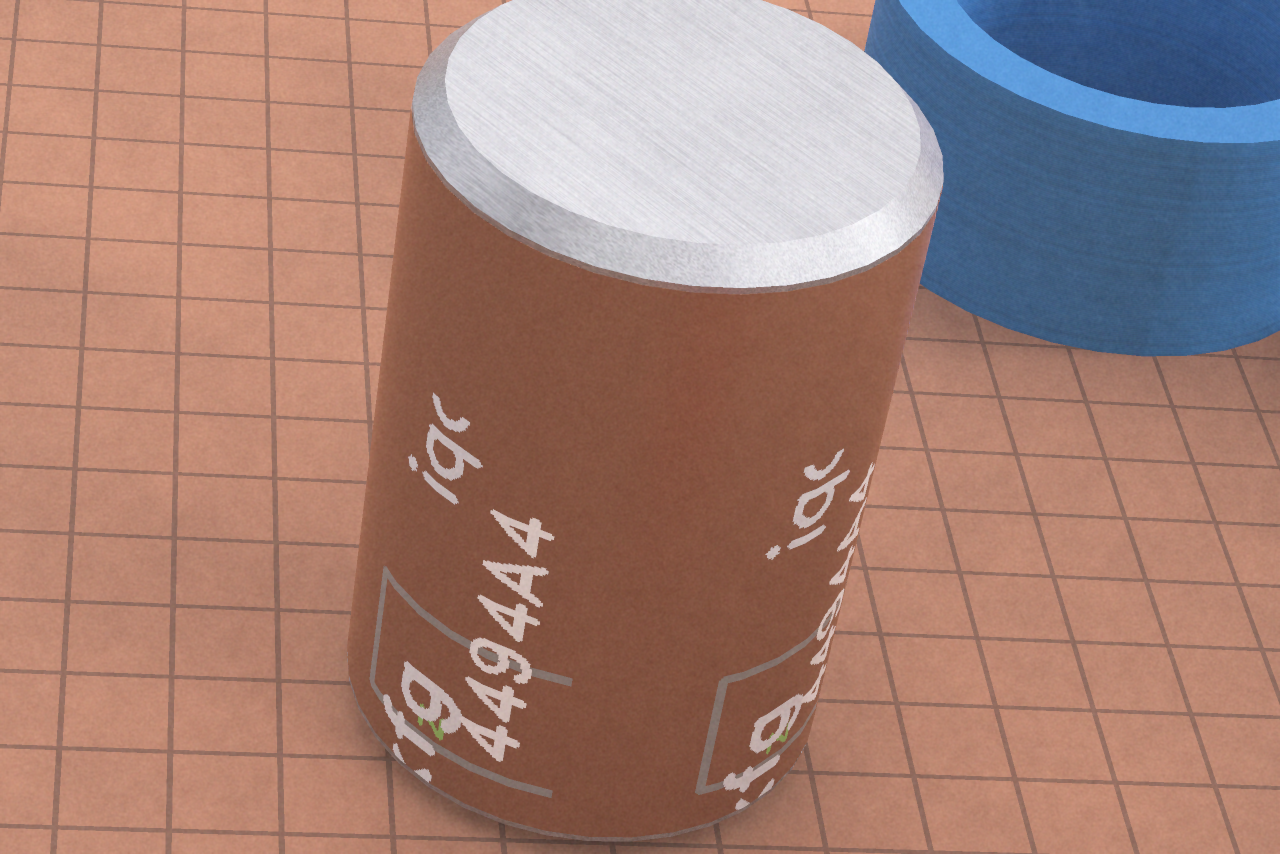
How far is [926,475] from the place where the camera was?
565 mm

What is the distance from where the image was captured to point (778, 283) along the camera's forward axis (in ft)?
1.372

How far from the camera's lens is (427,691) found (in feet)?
1.549

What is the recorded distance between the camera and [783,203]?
42.6 centimetres

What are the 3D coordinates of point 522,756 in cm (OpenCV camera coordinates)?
(-1.7, 4.8, 46.9)

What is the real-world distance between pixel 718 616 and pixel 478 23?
0.294ft

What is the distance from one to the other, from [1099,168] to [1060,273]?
0.95 inches

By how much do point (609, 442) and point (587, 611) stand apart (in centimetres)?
3.0

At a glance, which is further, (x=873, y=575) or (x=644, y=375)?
(x=873, y=575)

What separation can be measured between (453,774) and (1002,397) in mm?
155

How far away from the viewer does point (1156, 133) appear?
0.574 m

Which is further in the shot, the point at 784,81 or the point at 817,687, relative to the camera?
the point at 817,687

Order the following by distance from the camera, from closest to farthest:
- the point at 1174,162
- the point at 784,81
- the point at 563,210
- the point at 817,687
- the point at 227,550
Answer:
the point at 563,210, the point at 784,81, the point at 817,687, the point at 227,550, the point at 1174,162

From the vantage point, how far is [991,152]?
587 millimetres

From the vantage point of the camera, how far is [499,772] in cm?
47.2

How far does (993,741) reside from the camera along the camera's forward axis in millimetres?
514

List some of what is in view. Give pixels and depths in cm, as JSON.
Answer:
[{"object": "can", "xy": [630, 404], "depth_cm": 42.8}]

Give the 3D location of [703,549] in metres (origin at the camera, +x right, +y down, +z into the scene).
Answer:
(0.009, 0.017, 0.445)
